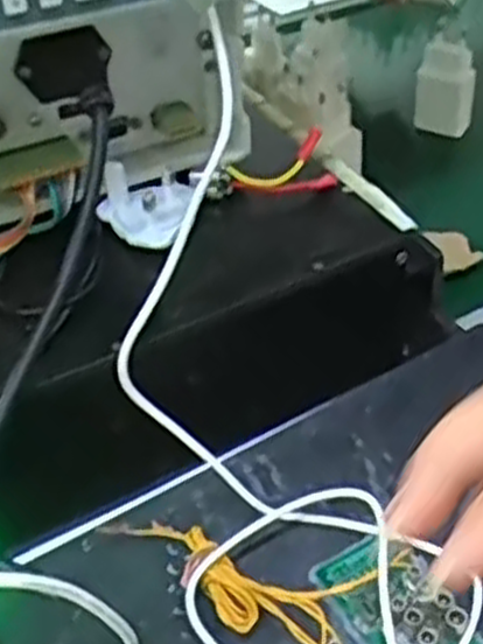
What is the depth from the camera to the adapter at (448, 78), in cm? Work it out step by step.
Opposite edges: (442, 31), (431, 133)
True size parallel to the image plane: about 7.7 cm
Apparent size = sqrt((442 - 431)^2 + (133 - 31)^2) = 103 px
Focal length: about 930 px
Depth = focal length * true size / apparent size = 930 * 7.7 / 103 = 69.5 cm
